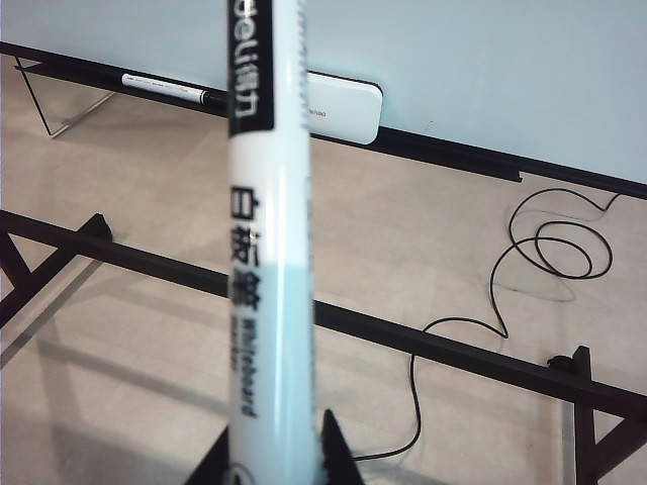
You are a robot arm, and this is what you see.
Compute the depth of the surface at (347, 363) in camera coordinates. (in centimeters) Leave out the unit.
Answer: 105
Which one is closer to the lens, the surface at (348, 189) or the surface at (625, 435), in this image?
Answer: surface at (625, 435)
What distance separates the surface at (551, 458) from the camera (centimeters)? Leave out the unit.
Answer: 91
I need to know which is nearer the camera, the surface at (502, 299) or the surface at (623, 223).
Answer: surface at (502, 299)
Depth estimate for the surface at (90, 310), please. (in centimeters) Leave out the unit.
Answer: 113
